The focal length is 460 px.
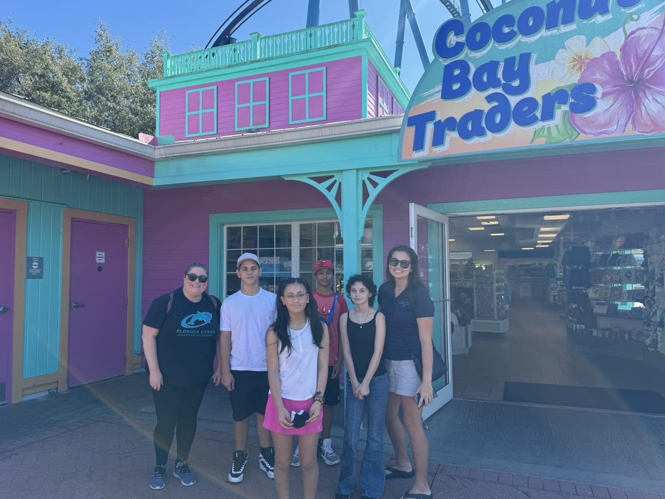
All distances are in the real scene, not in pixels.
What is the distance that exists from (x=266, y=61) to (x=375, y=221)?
638 cm

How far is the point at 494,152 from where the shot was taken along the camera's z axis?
13.4ft

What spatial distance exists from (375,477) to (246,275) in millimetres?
1654

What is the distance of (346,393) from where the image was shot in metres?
3.48

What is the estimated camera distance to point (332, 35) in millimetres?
10235

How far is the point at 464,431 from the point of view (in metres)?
4.42

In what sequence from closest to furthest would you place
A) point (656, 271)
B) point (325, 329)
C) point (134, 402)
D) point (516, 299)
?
point (325, 329)
point (134, 402)
point (656, 271)
point (516, 299)

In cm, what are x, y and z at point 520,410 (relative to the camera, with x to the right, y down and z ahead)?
(205, 176, 507)

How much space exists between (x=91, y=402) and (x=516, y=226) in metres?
8.13

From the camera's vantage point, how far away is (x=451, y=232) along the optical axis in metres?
9.77

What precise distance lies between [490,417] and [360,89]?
282 inches

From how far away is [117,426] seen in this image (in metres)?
4.60

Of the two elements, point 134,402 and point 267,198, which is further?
point 267,198

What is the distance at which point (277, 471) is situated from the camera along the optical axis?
2793 millimetres

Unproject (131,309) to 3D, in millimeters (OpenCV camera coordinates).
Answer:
(-2999, 898, 6863)

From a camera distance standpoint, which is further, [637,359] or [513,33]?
[637,359]

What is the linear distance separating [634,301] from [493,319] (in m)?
3.12

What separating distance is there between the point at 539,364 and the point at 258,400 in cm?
580

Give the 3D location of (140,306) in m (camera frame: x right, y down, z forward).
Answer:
(-2.94, 0.88, 7.04)

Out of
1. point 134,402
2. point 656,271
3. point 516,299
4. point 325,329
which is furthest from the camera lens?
point 516,299

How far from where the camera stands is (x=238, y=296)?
136 inches

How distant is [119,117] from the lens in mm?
17854

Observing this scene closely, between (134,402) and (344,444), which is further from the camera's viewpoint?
(134,402)
